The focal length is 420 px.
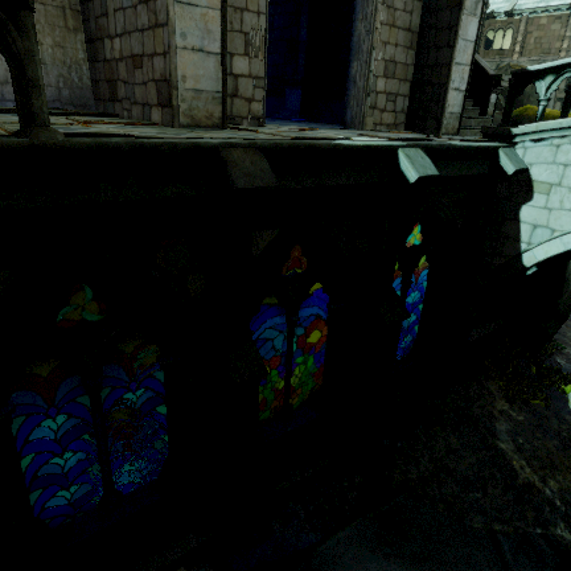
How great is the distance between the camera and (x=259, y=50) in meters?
7.62

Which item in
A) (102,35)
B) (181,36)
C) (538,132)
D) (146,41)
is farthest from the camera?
(538,132)

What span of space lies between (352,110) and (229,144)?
19.7 ft

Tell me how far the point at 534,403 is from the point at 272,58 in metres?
13.1

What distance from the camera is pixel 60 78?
8204 millimetres

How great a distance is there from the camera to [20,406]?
16.0 meters

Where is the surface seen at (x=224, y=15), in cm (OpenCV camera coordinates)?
(-85, -379, 596)

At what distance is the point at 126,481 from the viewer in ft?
21.7

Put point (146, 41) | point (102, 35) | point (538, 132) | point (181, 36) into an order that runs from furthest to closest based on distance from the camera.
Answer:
1. point (538, 132)
2. point (102, 35)
3. point (146, 41)
4. point (181, 36)

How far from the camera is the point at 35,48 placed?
11.6ft

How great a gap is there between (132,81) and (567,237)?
28.2ft

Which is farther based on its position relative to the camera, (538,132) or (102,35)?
(538,132)

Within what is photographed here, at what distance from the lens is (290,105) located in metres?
13.2

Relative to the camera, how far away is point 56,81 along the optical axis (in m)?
8.17

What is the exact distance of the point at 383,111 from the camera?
32.9ft

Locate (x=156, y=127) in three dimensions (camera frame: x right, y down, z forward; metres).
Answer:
(-1.80, -2.23, 6.04)

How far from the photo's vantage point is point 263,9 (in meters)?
7.40

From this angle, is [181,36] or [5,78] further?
[5,78]

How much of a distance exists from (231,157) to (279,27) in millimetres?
11546

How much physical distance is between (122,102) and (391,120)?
244 inches

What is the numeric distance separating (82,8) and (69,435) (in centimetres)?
1590

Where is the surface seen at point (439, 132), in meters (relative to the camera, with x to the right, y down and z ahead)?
(3.67, -3.64, 9.91)
